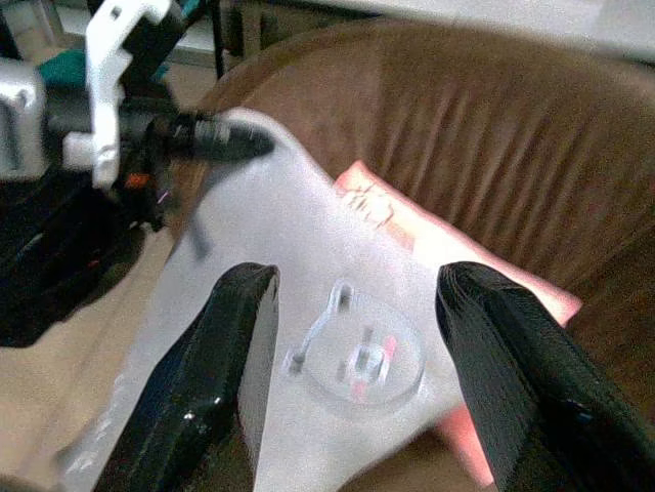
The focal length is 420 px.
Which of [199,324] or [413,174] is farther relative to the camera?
[413,174]

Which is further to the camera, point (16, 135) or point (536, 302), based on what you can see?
point (16, 135)

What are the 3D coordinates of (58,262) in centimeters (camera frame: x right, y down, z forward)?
(-61.3, 4.7, 95.9)

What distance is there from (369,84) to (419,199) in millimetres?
194

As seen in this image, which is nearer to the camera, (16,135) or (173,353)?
(173,353)

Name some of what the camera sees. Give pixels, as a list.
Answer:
- printed round emblem (363,359)

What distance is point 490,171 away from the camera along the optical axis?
2.038 feet

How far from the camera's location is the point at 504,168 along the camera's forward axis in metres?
0.613

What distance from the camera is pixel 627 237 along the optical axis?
0.538 metres

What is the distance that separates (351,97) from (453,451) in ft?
1.647

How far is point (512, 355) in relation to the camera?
0.064 meters

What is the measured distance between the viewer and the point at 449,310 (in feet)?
0.303

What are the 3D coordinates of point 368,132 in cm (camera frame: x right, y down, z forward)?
(6.7, -17.3, 65.8)

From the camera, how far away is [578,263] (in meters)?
0.577

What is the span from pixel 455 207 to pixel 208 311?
0.625 metres

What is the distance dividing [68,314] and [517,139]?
1.041 metres

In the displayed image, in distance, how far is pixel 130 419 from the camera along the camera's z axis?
0.060 metres

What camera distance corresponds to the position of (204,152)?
322mm
